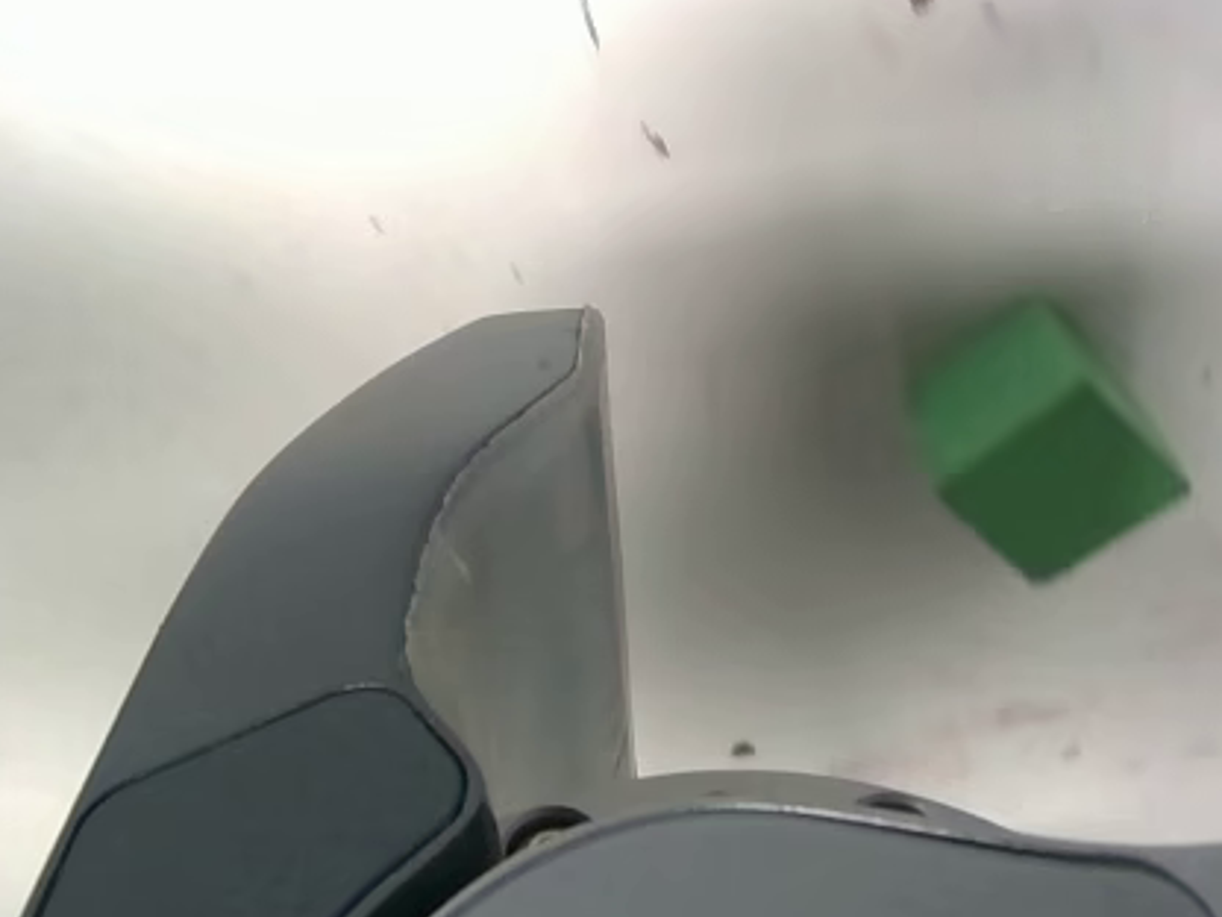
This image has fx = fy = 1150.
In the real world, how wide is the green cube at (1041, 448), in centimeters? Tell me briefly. The green cube at (1041, 448) measures 4.2 centimeters across.
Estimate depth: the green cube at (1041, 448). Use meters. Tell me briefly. From the viewpoint of this photo, the green cube at (1041, 448) is 0.237 meters away.
